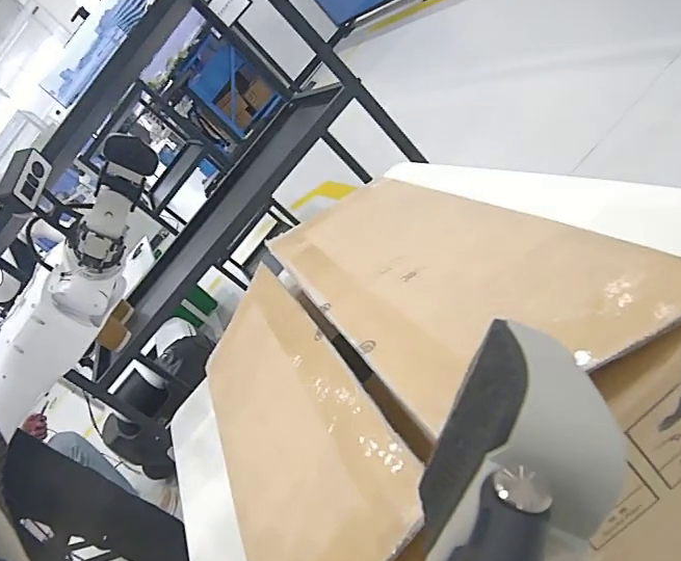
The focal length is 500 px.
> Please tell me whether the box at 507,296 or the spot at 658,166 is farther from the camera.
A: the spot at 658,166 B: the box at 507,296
A
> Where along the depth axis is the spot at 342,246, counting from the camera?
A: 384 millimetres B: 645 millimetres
A
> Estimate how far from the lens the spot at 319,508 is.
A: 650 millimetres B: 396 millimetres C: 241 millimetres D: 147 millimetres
C
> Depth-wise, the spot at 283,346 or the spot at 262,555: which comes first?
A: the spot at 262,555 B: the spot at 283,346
A
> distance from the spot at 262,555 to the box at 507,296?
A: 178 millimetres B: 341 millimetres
A
